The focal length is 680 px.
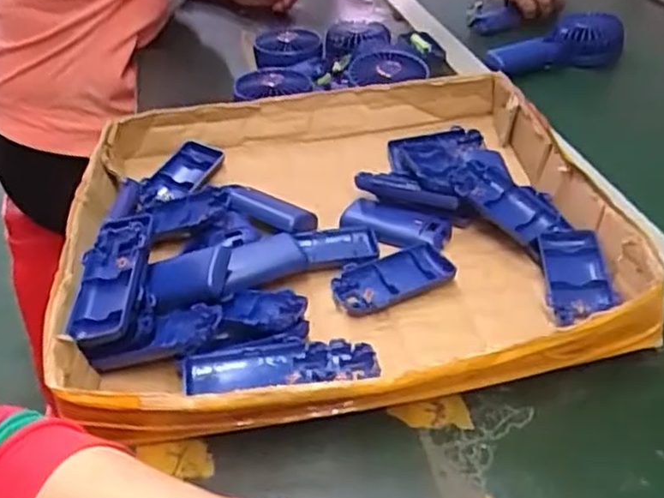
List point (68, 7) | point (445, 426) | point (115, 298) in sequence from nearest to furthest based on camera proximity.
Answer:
point (445, 426)
point (115, 298)
point (68, 7)

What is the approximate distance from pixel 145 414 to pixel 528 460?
234 mm

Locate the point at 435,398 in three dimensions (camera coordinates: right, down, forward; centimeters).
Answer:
(6.8, 9.8, 44.7)

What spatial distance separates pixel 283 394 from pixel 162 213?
25.2 centimetres

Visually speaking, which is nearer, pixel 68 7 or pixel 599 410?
pixel 599 410

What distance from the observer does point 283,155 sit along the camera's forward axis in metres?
0.698

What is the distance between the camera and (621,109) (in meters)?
1.057

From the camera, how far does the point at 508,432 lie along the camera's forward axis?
0.431m

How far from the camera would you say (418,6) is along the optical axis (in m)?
1.017

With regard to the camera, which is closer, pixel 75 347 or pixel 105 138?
pixel 75 347

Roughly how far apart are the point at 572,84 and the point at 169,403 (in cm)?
71.7

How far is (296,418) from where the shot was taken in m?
0.437

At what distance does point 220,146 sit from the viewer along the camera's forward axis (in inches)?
27.41

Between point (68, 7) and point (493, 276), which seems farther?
point (68, 7)

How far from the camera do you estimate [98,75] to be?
89.7cm

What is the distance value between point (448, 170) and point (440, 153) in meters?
0.046

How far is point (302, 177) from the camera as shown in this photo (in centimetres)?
70.1

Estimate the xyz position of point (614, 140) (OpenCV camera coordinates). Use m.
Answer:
(0.459, -0.176, 1.096)

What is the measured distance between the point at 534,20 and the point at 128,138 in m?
0.604

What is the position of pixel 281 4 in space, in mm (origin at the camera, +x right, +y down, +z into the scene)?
(-76, -367, 1023)

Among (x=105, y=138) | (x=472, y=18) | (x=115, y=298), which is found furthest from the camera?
(x=472, y=18)

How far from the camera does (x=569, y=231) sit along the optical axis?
0.534m

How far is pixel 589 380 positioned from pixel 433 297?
0.126m
